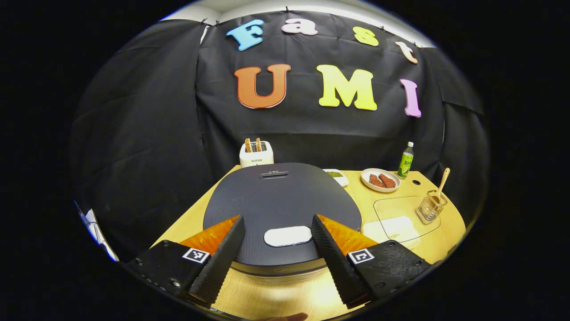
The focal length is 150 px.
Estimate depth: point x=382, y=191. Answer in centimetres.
Point x=382, y=191 sits about 44.7 centimetres away.
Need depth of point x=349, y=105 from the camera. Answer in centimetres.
62.6 centimetres or so.
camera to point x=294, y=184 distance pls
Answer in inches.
It's roughly 8.8 inches from the lens.
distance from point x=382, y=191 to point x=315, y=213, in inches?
Estimated: 17.7 inches.
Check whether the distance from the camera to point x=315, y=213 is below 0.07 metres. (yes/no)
no
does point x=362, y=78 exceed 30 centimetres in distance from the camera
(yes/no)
yes
